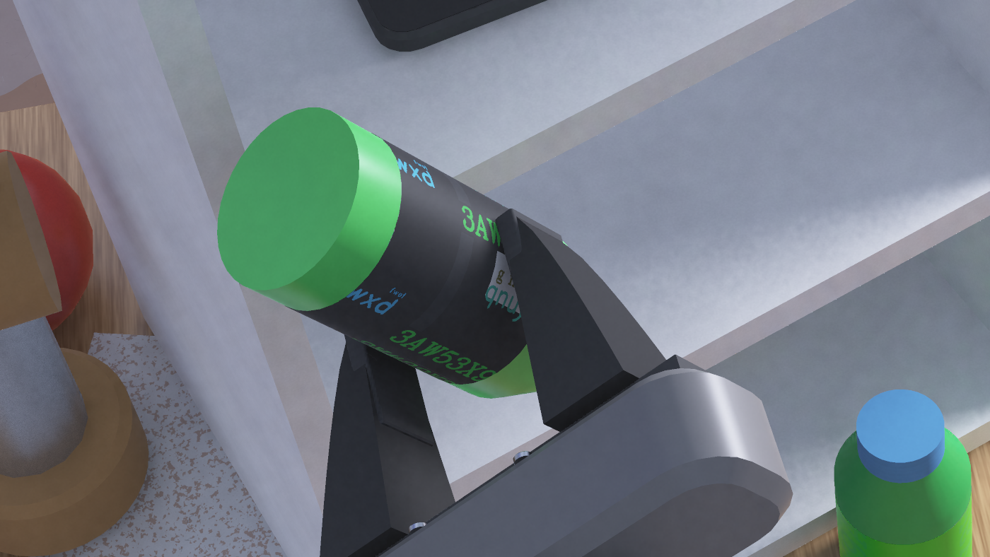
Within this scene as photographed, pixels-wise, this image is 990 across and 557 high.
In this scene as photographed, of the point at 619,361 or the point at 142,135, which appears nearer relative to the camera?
the point at 619,361

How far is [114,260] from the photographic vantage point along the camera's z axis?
3.862ft

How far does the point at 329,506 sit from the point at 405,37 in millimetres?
176

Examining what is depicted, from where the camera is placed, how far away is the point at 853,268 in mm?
932

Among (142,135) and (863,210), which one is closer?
(142,135)

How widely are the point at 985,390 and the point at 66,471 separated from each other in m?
0.351

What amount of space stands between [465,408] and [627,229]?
8.8cm

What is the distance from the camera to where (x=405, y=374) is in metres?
0.724

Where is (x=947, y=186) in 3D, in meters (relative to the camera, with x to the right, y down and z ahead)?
(0.152, -0.031, 0.945)

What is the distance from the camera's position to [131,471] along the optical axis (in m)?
1.089

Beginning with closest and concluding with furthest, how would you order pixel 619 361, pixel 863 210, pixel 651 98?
pixel 619 361
pixel 651 98
pixel 863 210

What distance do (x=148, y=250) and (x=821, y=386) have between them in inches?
10.48

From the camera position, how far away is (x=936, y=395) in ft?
3.488

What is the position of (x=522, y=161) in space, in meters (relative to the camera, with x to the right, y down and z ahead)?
(0.008, -0.034, 0.805)

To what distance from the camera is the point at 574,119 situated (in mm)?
804

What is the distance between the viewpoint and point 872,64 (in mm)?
981

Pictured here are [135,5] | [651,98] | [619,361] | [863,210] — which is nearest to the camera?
[619,361]

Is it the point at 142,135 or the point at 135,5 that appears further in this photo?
the point at 142,135

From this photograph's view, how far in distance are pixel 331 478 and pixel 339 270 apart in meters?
0.064

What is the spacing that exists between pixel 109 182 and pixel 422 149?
0.747ft

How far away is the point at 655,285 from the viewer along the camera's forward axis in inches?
36.90

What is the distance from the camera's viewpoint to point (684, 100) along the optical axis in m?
0.983

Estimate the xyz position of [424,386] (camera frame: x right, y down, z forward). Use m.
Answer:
(-0.023, 0.036, 0.926)
